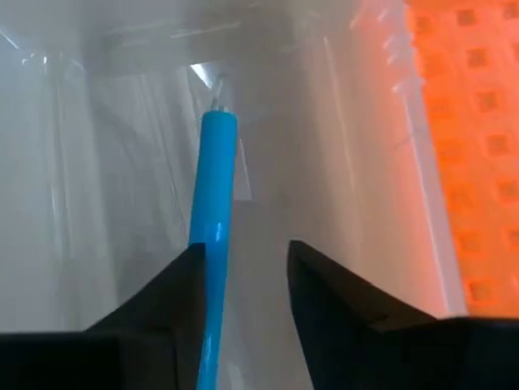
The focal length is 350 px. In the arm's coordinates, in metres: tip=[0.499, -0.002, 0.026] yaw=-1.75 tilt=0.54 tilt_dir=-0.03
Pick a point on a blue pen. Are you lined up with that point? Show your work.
Blue pen: pixel (215, 174)
Spot straight below the gripper: (245, 255)
Offset right in the picture ≈ -0.010 m
Offset up in the picture ≈ 0.027 m
Picture right, in the arm's axes = (cos(yaw), sin(yaw)) = (cos(-1.75), sin(-1.75)) = (-0.178, -0.984)
Picture up, in the arm's axes = (-sin(yaw), cos(yaw)) = (0.984, -0.178)
Move = offset right × picture right + offset up × picture up = -0.010 × (-0.178, -0.984) + 0.027 × (0.984, -0.178) = (0.028, 0.005) m
Goal = tip + move = (0.499, -0.002) + (0.028, 0.005) = (0.527, 0.003) m
Length of the move = √(0.028² + 0.005²) = 0.028 m
Lined up (within 0.02 m)? 0.028 ≥ 0.02, so no
